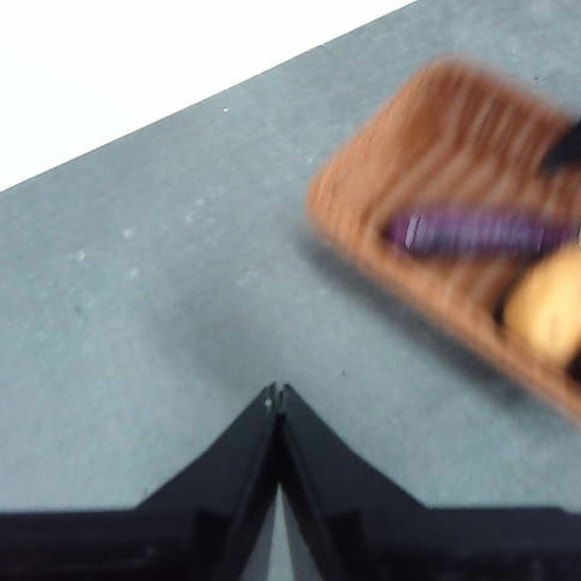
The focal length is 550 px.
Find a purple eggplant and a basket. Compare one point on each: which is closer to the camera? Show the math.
Purple eggplant: pixel (433, 230), depth ≈ 49.4 cm
Basket: pixel (460, 138), depth ≈ 56.7 cm
Depths: 49.4 < 56.7
Closer to the camera: purple eggplant
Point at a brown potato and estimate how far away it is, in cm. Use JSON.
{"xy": [565, 297], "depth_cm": 41.2}
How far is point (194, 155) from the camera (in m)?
0.78
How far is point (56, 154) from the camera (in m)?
0.79
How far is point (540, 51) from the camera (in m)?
0.78
